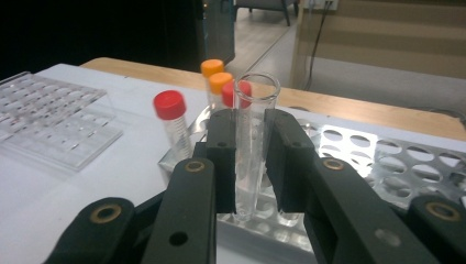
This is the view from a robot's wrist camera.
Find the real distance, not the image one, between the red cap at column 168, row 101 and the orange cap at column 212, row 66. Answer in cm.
7.4 centimetres

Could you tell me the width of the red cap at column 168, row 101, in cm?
1.9 centimetres

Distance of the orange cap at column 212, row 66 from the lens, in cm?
21.8 centimetres

